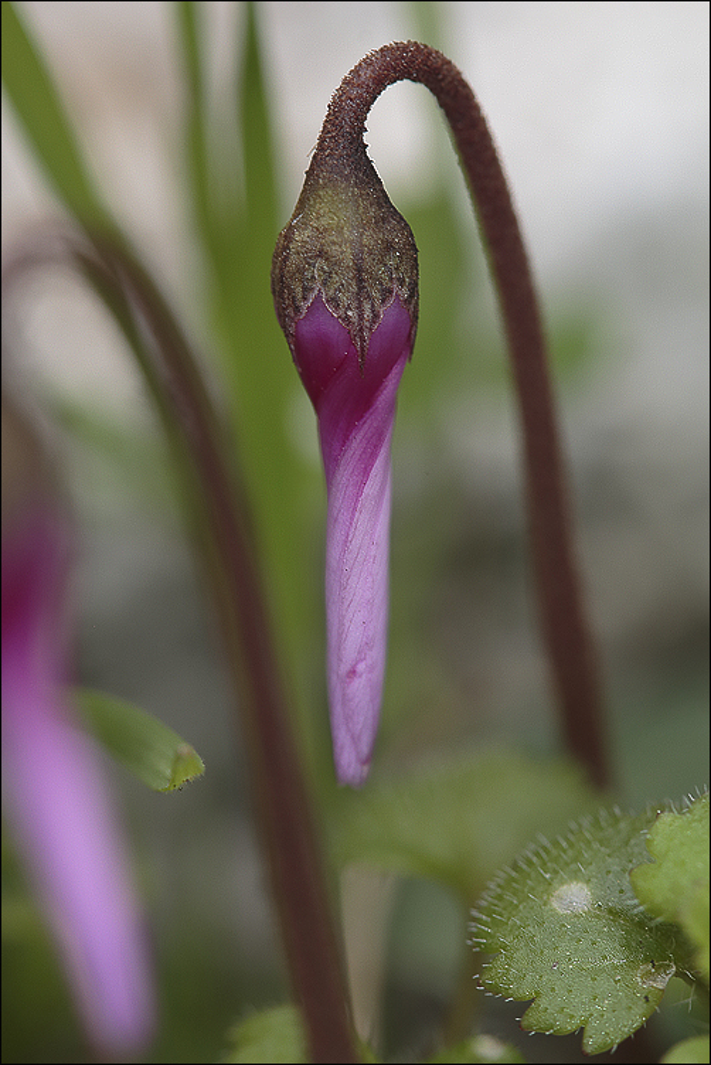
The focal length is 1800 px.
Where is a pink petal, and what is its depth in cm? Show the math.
Location: (354, 513)
Edge pixels: (320, 300), (354, 785)
Size in pixels = √((354 - 320)² + (785 - 300)²) = 486 px
Actual size ≈ 1.8 cm
Depth = focal length · actual size / size in pixels = 1800 · 1.8 / 486 = 6.7 cm
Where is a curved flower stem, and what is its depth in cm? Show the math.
Location: (527, 370)
Edge pixels: (408, 41), (606, 783)
Size in pixels = √((606 - 408)² + (783 - 41)²) = 768 px
Actual size ≈ 3.4 cm
Depth = focal length · actual size / size in pixels = 1800 · 3.4 / 768 = 8.0 cm
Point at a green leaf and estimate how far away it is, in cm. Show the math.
Location: (456, 817)
Edge pixels: (332, 840), (592, 792)
Size in pixels = √((592 - 332)² + (840 - 792)²) = 264 px
Actual size ≈ 1.4 cm
Depth = focal length · actual size / size in pixels = 1800 · 1.4 / 264 = 9.5 cm
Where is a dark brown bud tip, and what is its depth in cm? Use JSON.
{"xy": [346, 249], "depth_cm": 6.7}
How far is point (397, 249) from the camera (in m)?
0.068
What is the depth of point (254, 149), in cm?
11.4
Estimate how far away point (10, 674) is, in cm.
8.2
